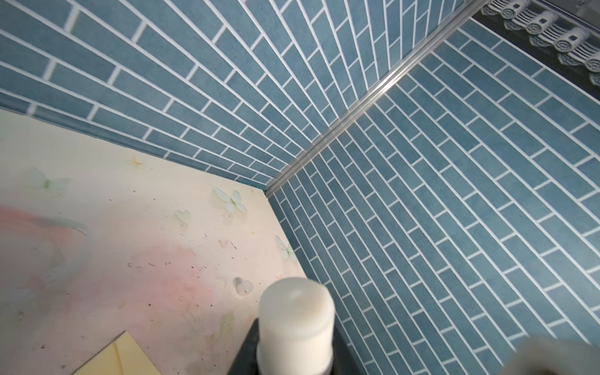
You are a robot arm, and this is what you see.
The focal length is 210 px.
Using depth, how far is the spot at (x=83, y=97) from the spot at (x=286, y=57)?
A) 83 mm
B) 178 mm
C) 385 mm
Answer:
C)
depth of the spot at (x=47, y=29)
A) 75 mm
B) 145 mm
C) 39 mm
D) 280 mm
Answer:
D)
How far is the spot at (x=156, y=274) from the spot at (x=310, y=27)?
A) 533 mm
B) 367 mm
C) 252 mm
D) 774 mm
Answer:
A)
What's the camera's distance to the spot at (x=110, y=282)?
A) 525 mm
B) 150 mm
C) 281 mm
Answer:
C)
